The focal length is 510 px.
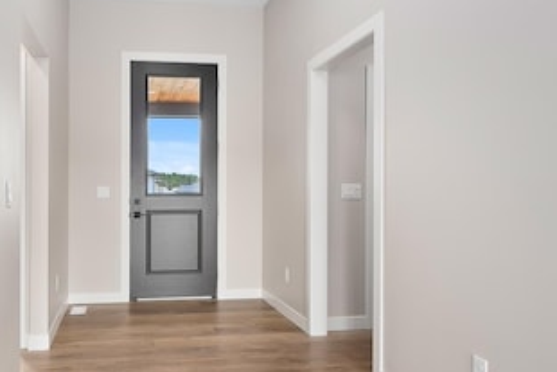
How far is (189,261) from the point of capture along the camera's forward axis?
495cm

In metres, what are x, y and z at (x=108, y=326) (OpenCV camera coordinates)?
(-1.36, 1.12, 3.80)

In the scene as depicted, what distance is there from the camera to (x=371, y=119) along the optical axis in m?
4.21

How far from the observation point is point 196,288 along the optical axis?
4963 millimetres

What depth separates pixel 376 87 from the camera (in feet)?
9.66

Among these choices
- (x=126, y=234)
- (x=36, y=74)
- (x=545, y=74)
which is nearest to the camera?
(x=545, y=74)

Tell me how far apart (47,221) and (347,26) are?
232cm

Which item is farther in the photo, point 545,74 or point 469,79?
point 469,79

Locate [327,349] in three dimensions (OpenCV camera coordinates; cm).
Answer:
(31, 113, 355)

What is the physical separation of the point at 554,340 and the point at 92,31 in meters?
4.34

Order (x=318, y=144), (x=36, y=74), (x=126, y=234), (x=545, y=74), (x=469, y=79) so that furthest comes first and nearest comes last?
(x=126, y=234), (x=318, y=144), (x=36, y=74), (x=469, y=79), (x=545, y=74)

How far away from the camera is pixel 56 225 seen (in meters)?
3.68

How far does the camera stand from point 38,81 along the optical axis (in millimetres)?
3230

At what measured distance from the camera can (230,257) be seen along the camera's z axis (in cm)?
503

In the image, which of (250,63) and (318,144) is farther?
(250,63)

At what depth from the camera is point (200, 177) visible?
5.01 metres

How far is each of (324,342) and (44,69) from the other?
273 cm

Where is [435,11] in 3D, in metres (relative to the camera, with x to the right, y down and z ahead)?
(0.66, -0.77, 2.47)

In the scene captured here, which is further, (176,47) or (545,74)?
(176,47)

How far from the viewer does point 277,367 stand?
123 inches

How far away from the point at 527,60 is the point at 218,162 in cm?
340

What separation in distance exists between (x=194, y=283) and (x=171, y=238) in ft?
1.67

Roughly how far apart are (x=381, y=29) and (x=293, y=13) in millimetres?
1524
